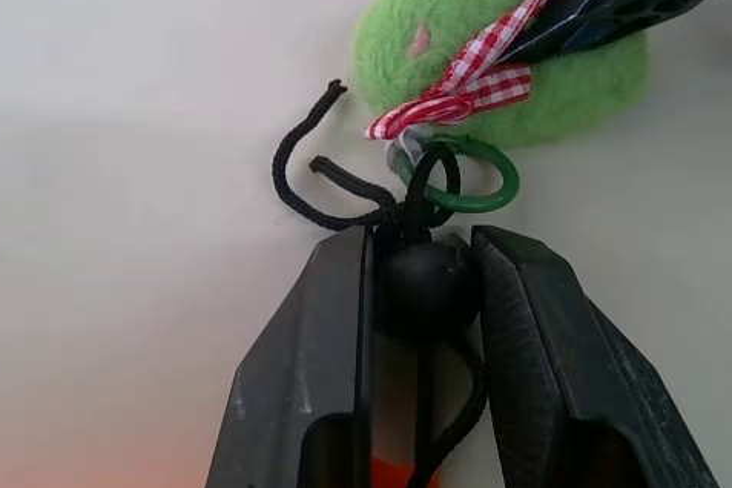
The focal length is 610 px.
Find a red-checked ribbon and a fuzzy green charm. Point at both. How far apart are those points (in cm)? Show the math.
Red-checked ribbon: pixel (476, 85), depth ≈ 11.1 cm
Fuzzy green charm: pixel (427, 16), depth ≈ 11.0 cm
Gap across the image ≈ 1.5 cm
Depth gap = 11.1 − 11.0 = 0.1 cm
Total distance = √(gap across the image² + depth gap²) = √(1.5² + 0.1²) = 1.5 cm
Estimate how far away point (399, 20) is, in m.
0.112
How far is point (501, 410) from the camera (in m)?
0.081
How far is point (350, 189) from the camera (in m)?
0.107
